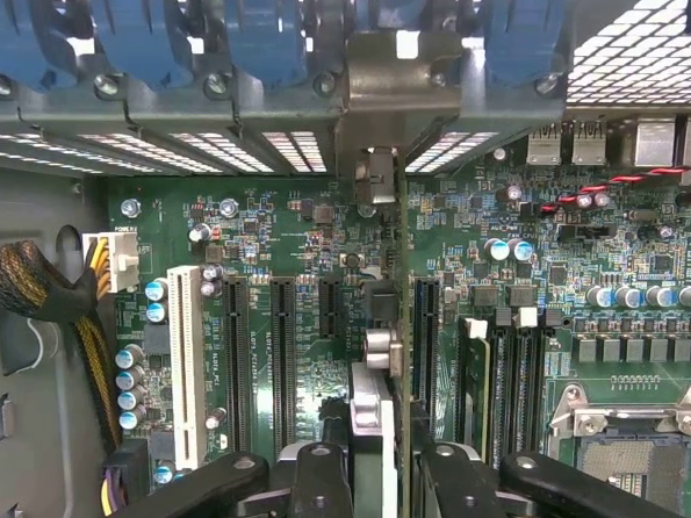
From this vantage point, how far off is the motherboard @ (279,253)? Round it. Say it as you would aloud. -> twenty centimetres
Straight-line distance, the motherboard @ (279,253) to the point at (295,299)? Round it. Say it as you would aloud. -> two centimetres
Say how far the point at (163,357) is from the point at (71,468). Round it. Say it as you would aloud. -> five centimetres
How far into the scene is the point at (490,181), counting from the camera? Round it. Say it as you would aloud. -> nineteen centimetres
Estimate depth: the point at (603,451). Round it. Say it as you would aloud. -> twenty centimetres
What depth does the camera see the point at (163,357) at? Round it. Say it as you would aloud. -> twenty centimetres
In this photo, does the point at (359,330) lie less than 35 centimetres from the point the shot was taken from? Write 1 for yes and 0 for no. -> 1
